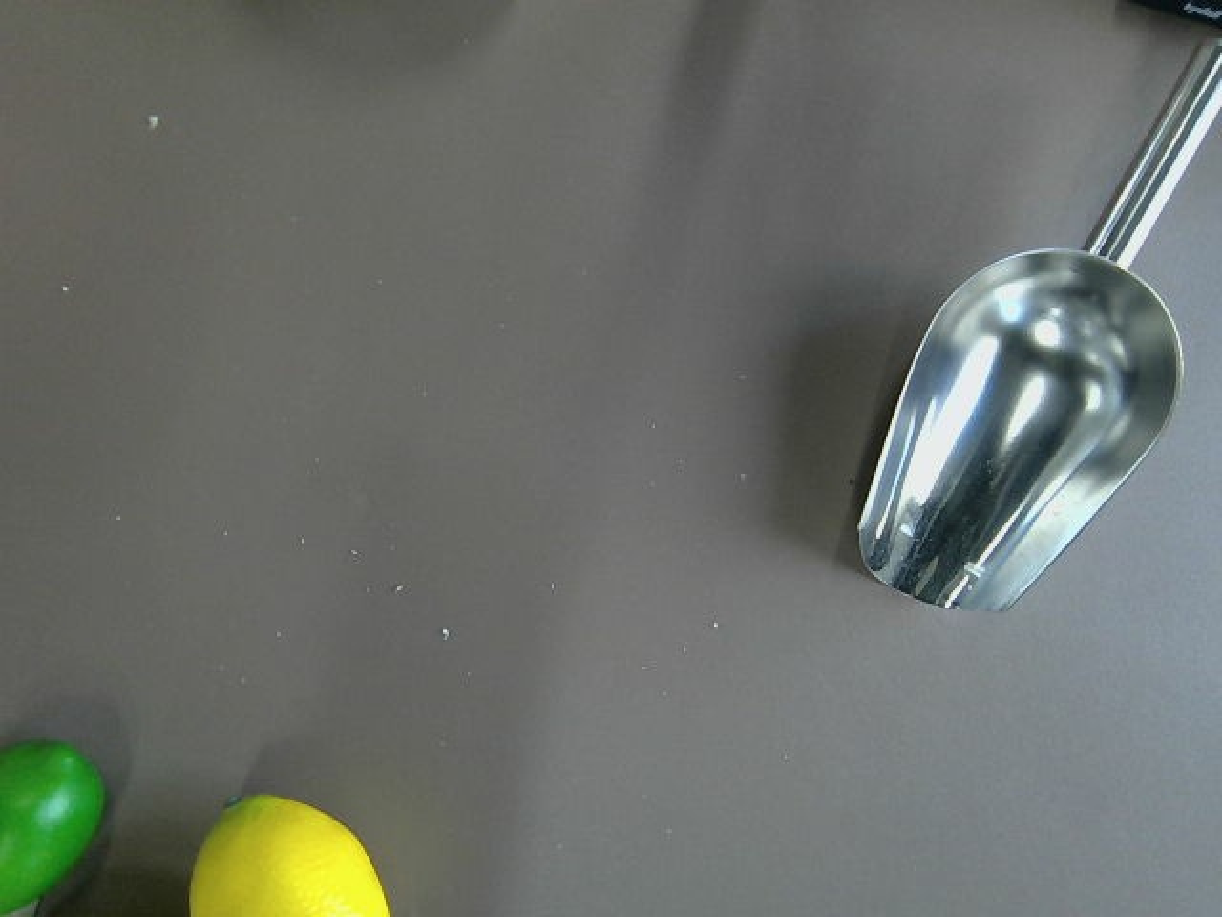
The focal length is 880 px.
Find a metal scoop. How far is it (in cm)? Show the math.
Position in the image: (1041, 386)
Endpoints: (996, 264), (1169, 414)
Apparent size = √((1169 - 996)² + (414 - 264)²) = 229 px
Actual size ≈ 8.8 cm
Distance = focal length × actual size / apparent size = 880 × 8.8 / 229 = 33.8 cm
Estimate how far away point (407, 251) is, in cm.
38.3
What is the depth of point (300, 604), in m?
0.38
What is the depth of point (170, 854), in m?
0.37
